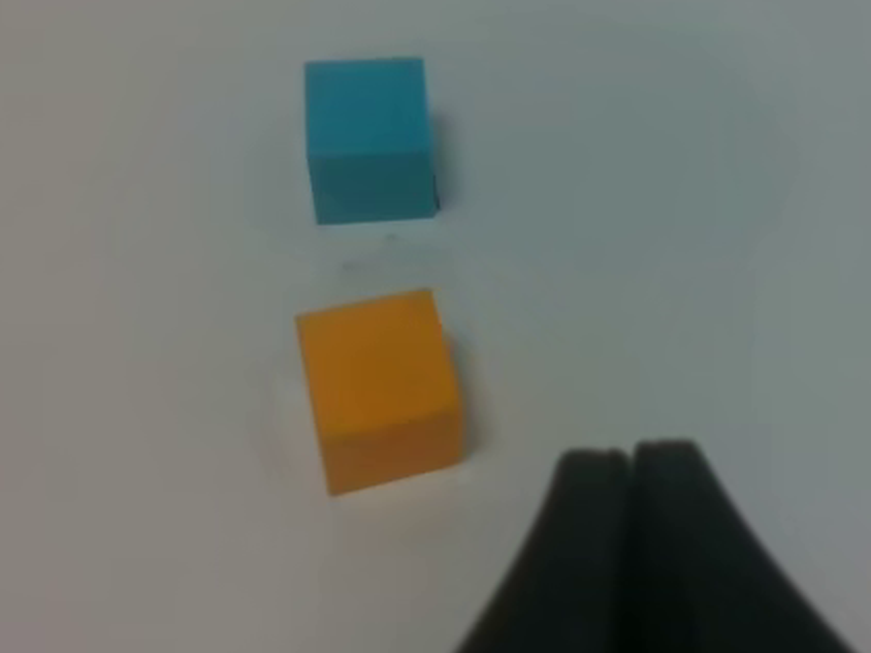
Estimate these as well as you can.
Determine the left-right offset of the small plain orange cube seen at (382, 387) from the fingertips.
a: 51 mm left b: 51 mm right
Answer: a: 51 mm left
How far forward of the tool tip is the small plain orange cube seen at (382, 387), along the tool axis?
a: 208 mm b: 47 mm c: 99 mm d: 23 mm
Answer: a: 208 mm
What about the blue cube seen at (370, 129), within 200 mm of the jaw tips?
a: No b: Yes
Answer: a: No
